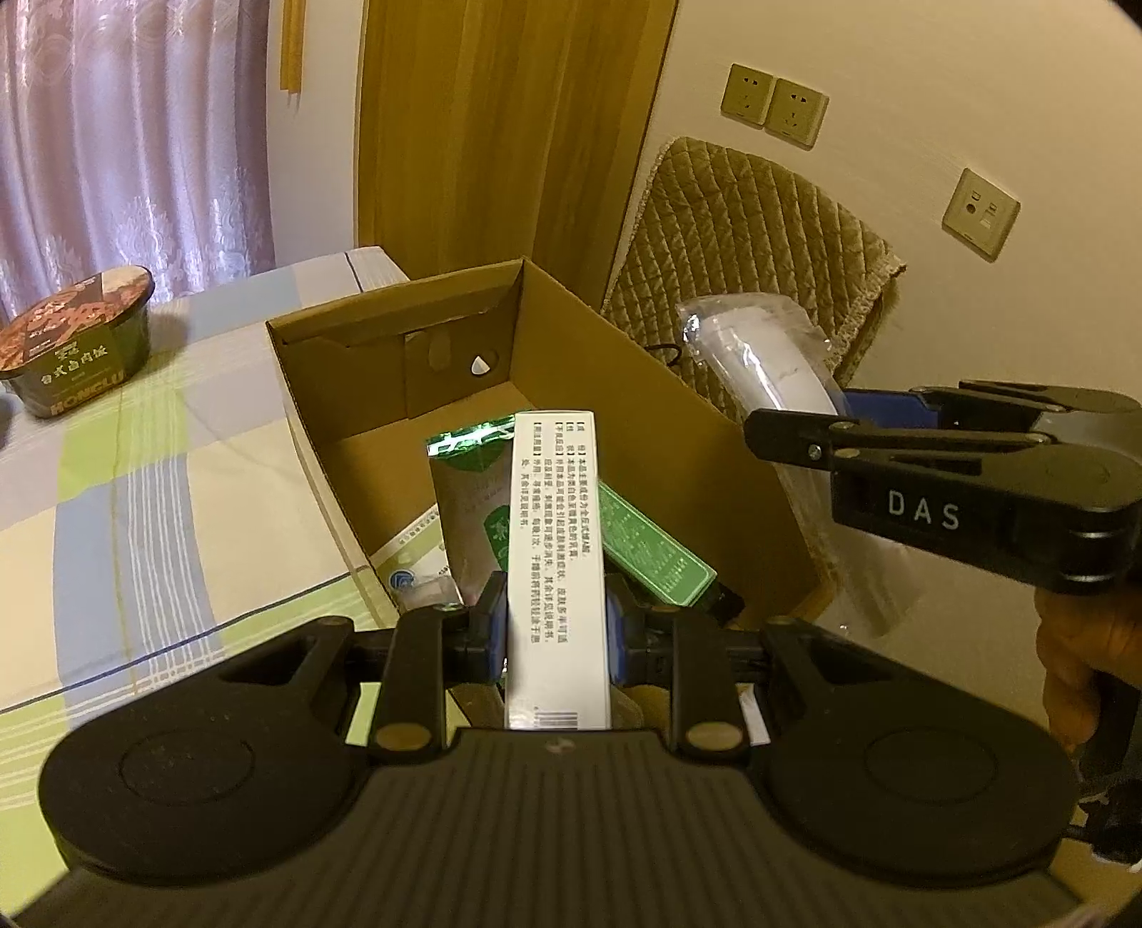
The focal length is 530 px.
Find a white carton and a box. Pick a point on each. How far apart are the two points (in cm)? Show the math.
White carton: at (557, 613), depth ≈ 13.2 cm
Box: at (390, 368), depth ≈ 39.8 cm
Gap in the image plane ≈ 17.0 cm
Depth gap = 39.8 - 13.2 = 26.6 cm
Total distance = √(gap in the image plane² + depth gap²) = √(17.0² + 26.6²) = 31.6 cm
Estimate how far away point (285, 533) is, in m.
0.348
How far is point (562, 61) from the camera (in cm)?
61.2
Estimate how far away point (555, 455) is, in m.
0.160
